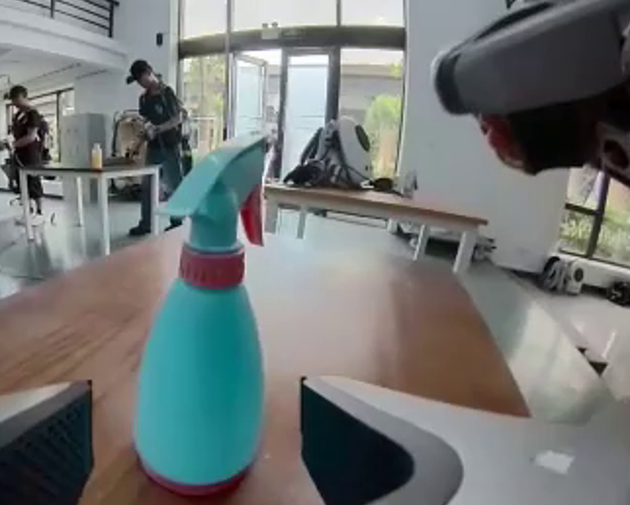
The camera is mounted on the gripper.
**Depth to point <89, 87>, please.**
about 3.77 meters

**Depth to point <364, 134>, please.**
about 1.78 meters

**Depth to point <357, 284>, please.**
about 0.50 meters

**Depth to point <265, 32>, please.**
about 3.64 meters

